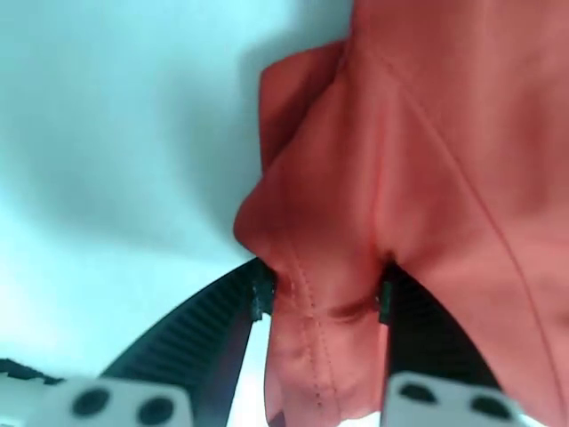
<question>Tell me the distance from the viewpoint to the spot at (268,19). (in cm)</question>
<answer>9.2</answer>
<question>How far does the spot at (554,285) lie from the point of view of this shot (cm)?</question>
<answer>13.2</answer>
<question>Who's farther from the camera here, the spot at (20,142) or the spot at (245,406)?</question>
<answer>spot at (245,406)</answer>
